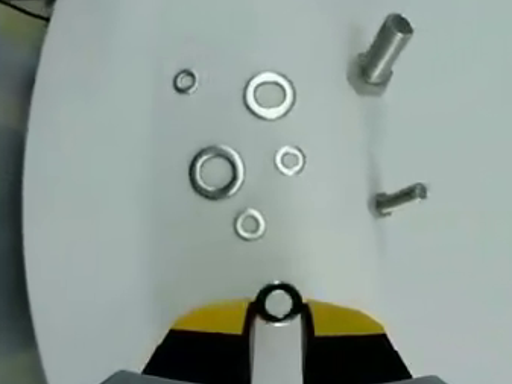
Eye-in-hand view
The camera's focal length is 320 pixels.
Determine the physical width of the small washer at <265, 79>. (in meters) 0.033
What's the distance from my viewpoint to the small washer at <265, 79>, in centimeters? 21.9
